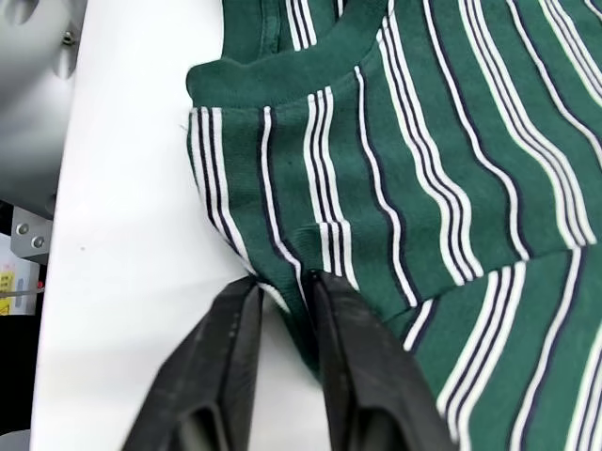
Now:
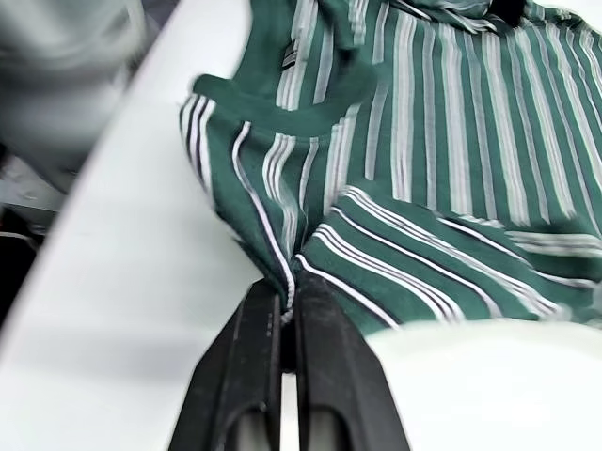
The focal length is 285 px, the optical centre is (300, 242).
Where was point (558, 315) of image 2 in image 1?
out of view
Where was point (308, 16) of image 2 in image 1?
out of view
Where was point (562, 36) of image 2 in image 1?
out of view
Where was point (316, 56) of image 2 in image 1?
out of view
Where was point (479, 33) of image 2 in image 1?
out of view
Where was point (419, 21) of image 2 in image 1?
out of view
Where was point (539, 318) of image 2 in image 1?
out of view
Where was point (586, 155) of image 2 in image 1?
out of view
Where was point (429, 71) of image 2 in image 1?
out of view
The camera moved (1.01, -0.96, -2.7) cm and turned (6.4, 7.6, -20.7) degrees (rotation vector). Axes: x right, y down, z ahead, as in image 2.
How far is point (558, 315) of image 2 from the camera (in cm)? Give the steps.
Match in image 1: out of view, so can't triangulate
Depth by eye ≈ 15.3 cm
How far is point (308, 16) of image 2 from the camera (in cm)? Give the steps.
Match in image 1: out of view, so can't triangulate
Depth by eye ≈ 21.7 cm
